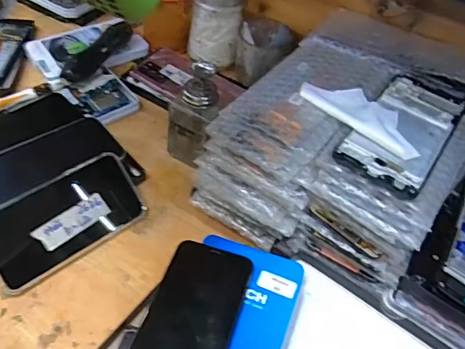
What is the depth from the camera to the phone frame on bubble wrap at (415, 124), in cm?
40.7
